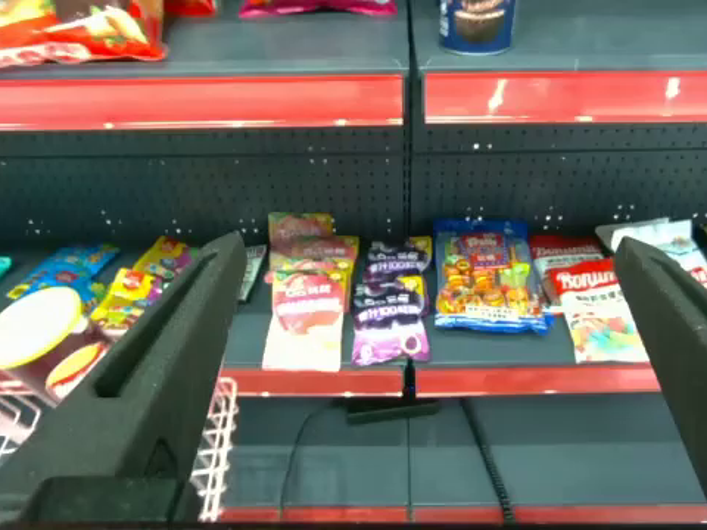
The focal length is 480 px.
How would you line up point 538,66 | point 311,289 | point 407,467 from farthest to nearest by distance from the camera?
point 407,467, point 311,289, point 538,66

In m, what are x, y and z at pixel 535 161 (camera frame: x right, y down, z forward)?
(0.296, -0.168, 0.754)

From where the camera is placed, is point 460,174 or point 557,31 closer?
point 557,31

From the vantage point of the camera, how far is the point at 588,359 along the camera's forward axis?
2.067ft

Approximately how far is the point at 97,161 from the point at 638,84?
777 millimetres

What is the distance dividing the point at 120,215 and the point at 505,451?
872 millimetres

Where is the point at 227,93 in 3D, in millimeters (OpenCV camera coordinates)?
(-99, -138, 400)

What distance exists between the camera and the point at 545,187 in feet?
2.581

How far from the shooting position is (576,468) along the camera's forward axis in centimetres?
93.6

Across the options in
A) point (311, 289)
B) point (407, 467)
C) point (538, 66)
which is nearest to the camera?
point (538, 66)

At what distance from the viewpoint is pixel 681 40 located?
381 mm

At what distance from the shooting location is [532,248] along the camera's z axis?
0.807 m

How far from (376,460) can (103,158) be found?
743 millimetres

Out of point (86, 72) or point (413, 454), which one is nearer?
point (86, 72)

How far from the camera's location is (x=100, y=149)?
0.797 metres

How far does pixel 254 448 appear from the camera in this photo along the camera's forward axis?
1020 millimetres

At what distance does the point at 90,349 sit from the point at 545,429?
913 millimetres

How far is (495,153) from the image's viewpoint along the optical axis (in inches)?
29.46

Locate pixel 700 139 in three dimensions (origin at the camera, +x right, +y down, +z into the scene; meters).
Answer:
(0.549, -0.200, 0.710)

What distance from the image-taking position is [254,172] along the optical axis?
806 mm

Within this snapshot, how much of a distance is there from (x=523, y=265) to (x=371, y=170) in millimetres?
288

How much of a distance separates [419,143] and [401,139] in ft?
0.095

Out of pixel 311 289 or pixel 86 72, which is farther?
pixel 311 289
